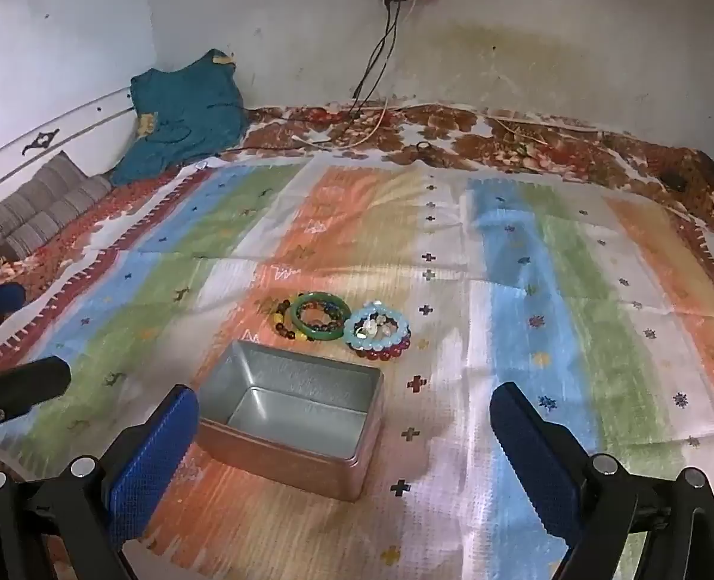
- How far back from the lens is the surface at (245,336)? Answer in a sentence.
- The surface at (245,336) is at a depth of 16.1 in.
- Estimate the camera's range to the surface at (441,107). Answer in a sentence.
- The distance between the lens and the surface at (441,107) is 39.1 in.
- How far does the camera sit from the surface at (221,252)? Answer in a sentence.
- Along the camera's viewing axis, the surface at (221,252) is 21.6 in out.
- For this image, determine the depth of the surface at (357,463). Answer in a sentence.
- The distance between the lens and the surface at (357,463) is 9.1 in.
